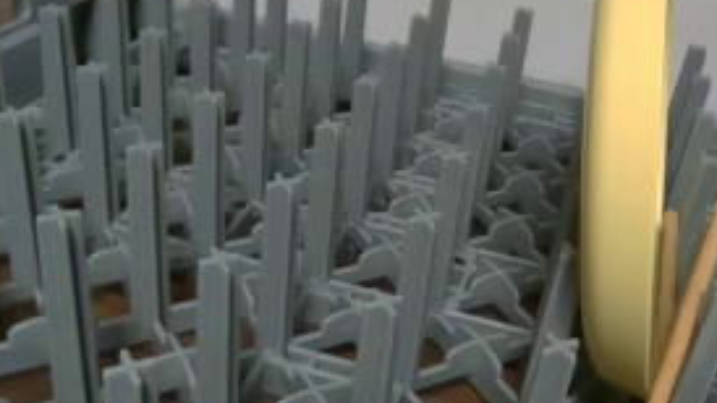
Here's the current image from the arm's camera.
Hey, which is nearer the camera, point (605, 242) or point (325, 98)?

point (605, 242)

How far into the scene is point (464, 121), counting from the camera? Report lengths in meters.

0.540

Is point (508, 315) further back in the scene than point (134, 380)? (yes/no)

Yes.

